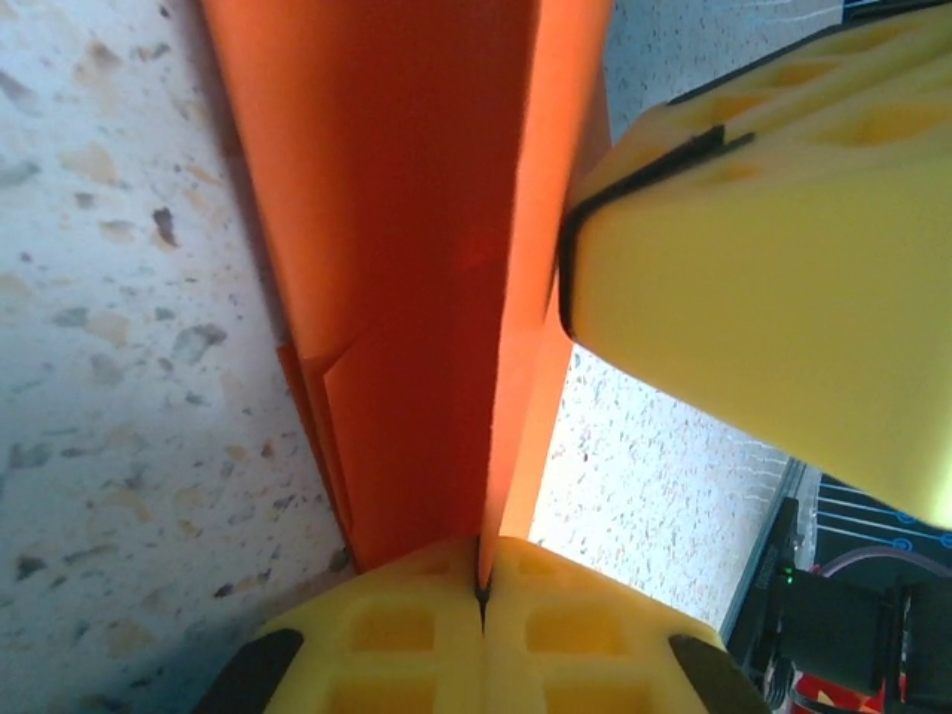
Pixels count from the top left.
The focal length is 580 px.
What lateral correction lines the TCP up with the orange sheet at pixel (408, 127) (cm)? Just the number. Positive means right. -1.0
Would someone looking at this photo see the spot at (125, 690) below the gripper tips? yes
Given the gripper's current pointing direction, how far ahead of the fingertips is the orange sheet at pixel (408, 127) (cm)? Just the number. 0.8
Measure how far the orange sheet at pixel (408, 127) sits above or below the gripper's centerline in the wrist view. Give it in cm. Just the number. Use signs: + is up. 6.6
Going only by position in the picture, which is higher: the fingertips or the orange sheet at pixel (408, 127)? the orange sheet at pixel (408, 127)
